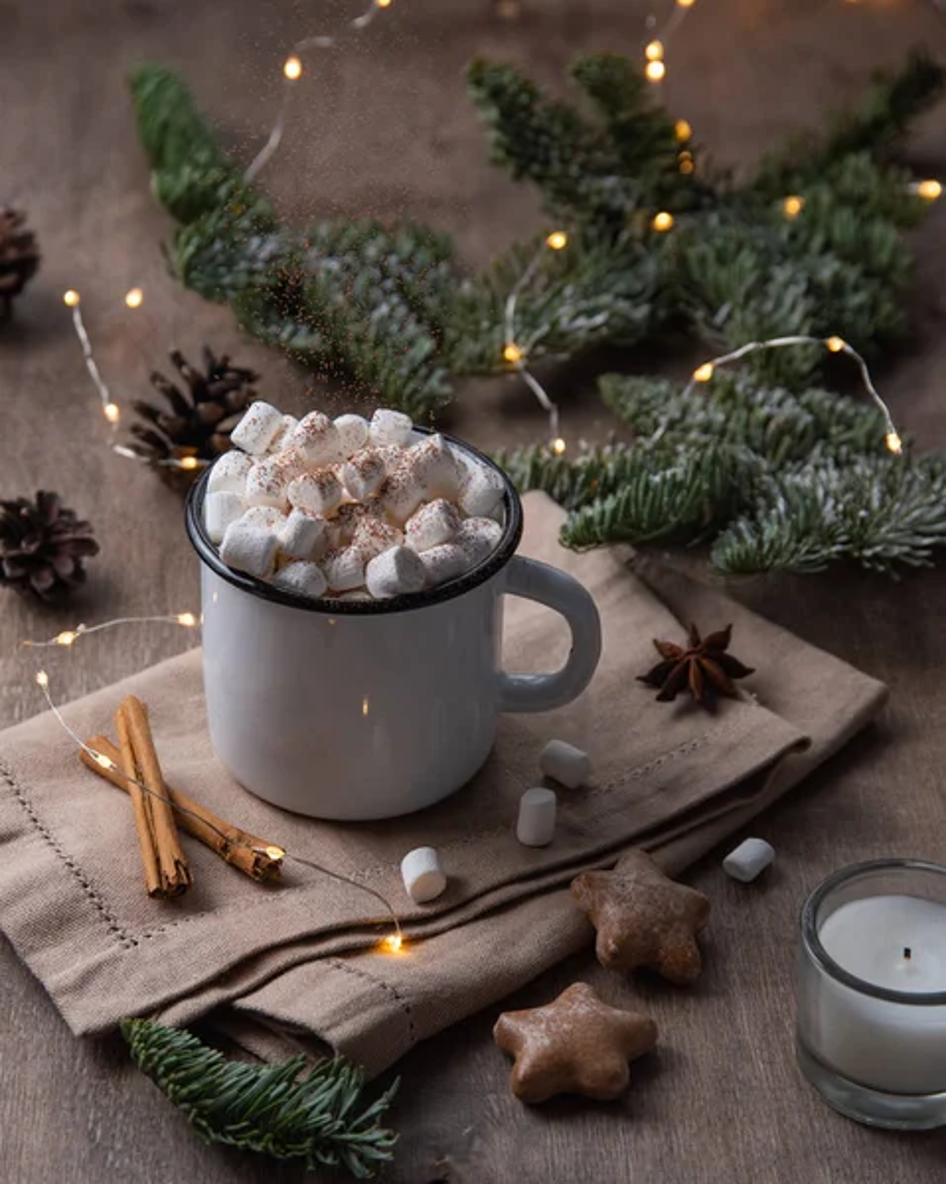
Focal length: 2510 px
From the viewpoint of this photo, the spot at pixel (220, 638) is 70.8 centimetres away.
The camera depth at the pine cone at (192, 415) is 88.6 centimetres.
The cinnamon stick at (200, 821) lies at roughly 71.6 centimetres from the camera.
Depth-wise, of the spot at pixel (854, 547) and the gingerbread star cookie at (573, 1046), the nearer is the gingerbread star cookie at (573, 1046).
The white enamel mug at (374, 677) is at a depth of 69.0 centimetres.
In this image, the depth of the pile of marshmallows in mug at (350, 506) is roughly 70.1 centimetres.
The pile of marshmallows in mug at (350, 506) lies at a distance from the cinnamon stick at (200, 821) of about 10.1 centimetres.
The pine cone at (192, 415) and the gingerbread star cookie at (573, 1046) sit about 32.3 centimetres from each other.
